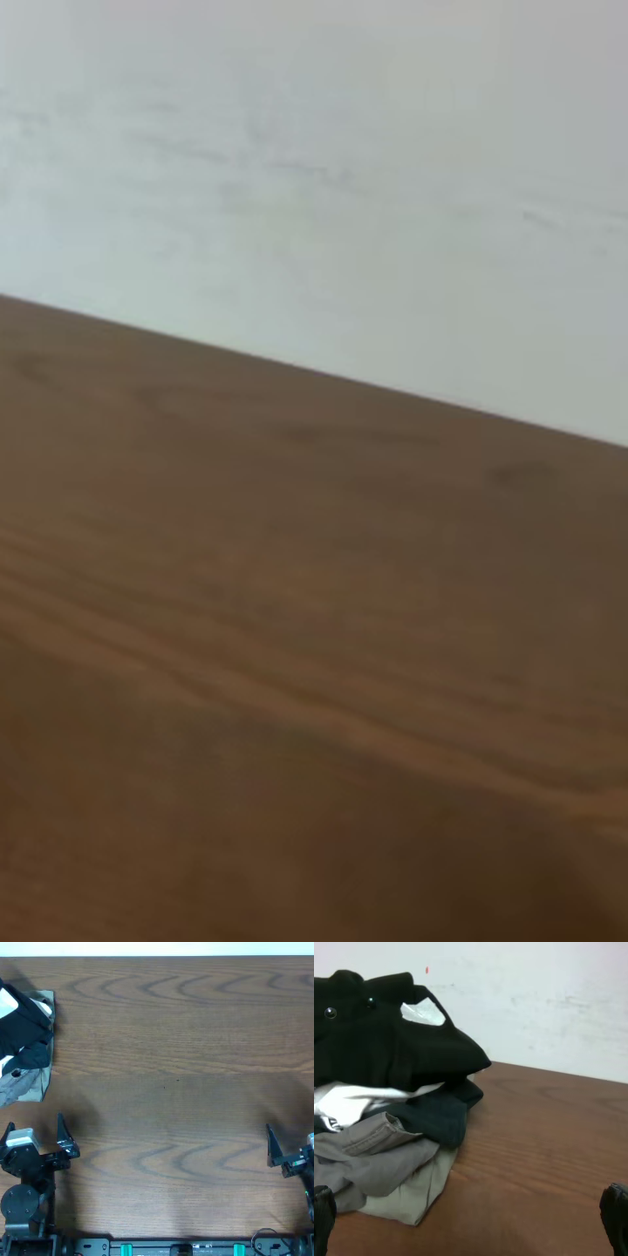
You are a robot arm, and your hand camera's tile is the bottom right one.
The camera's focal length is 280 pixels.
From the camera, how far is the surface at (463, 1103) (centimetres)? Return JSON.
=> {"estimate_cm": 32.4}
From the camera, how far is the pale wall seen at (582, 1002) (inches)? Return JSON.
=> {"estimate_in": 21.3}
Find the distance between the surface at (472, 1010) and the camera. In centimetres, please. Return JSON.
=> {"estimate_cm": 58.3}
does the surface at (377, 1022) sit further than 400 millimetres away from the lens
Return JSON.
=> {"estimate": false}
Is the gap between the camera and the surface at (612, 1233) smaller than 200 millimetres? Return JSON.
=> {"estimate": true}
